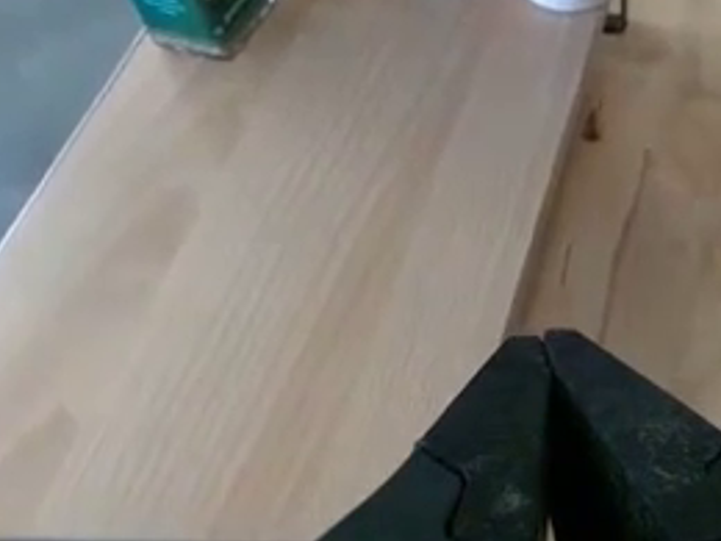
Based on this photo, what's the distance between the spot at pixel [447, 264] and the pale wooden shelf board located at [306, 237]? Around 53mm.
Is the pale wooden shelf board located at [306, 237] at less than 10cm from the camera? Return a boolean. false
